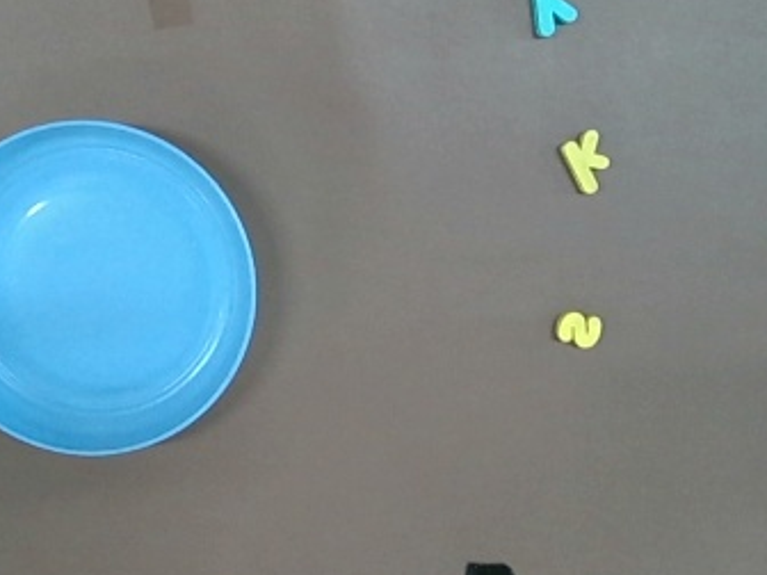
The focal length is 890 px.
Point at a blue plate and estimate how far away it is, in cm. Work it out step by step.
Pixel: (90, 288)
Endpoints: (87, 122), (87, 455)
Size in the image = 455 − 122 = 333 px
True size ≈ 19.7 cm
Depth = focal length × true size / size in the image = 890 × 19.7 / 333 = 52.7 cm
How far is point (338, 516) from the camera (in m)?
0.55
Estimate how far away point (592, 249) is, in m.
0.53
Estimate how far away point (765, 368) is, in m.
0.53
